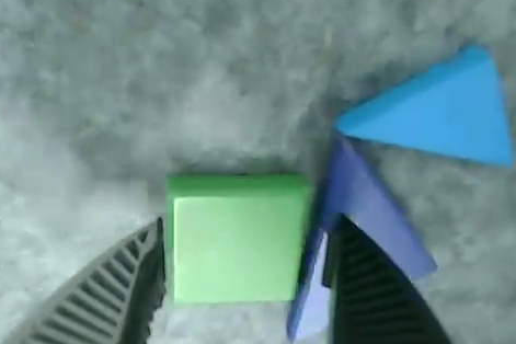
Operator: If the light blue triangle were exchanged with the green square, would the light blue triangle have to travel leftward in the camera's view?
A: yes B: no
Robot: A
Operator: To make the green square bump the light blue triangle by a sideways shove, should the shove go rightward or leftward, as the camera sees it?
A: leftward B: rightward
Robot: B
